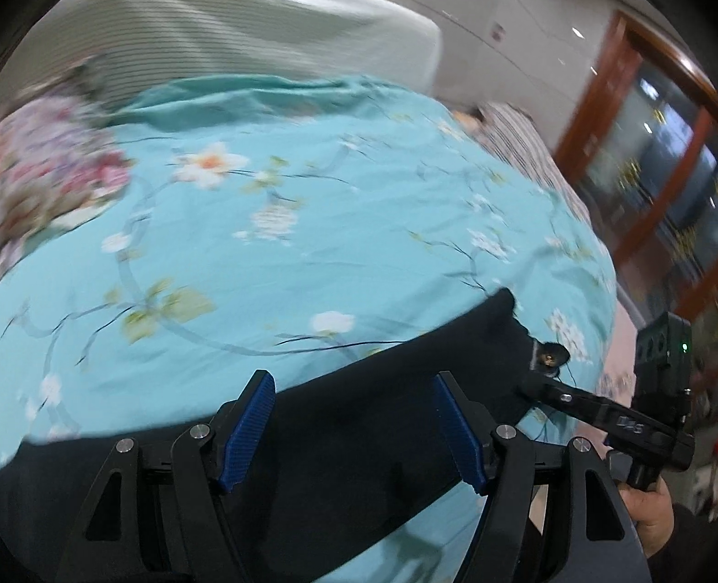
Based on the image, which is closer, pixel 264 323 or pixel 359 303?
pixel 264 323

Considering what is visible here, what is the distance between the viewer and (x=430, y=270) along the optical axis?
10.53 inches

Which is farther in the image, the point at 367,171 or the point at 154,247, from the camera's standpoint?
the point at 367,171

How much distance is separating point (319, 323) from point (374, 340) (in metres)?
0.044

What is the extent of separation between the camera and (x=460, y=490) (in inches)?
5.92

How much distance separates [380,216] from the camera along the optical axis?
30.7cm

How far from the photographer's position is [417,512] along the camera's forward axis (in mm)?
137

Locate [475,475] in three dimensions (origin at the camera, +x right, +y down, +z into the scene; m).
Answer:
(0.034, 0.052, 0.063)

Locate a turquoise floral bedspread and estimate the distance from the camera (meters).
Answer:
[312, 232], 0.274 meters

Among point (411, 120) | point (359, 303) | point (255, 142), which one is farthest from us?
point (411, 120)

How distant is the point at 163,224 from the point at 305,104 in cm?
35.8

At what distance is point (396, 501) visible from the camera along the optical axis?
5.48 inches

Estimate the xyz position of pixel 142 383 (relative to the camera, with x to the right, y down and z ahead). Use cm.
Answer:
(-15.4, 6.4, 14.9)

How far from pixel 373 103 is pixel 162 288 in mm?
552

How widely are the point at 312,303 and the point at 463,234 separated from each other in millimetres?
207

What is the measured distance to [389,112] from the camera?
0.544 m

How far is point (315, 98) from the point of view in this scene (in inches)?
17.32

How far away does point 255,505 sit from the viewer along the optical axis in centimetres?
12.1
